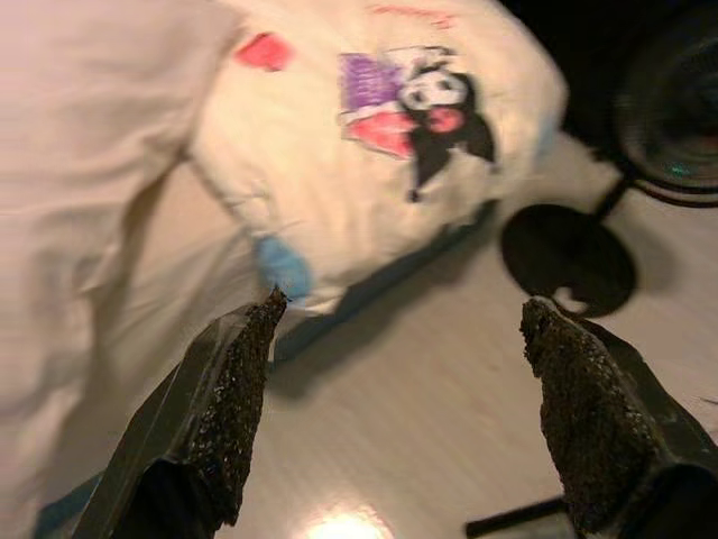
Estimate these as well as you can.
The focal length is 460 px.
The distance between the lens and pixel (497,262) is 103 centimeters.
Along the camera's viewing axis, pixel (605,466) is 8 centimeters out.
The camera sees pixel (626,297) at a depth of 98 centimeters.
As for pixel (398,72) and pixel (217,466), the farther away is pixel (398,72).
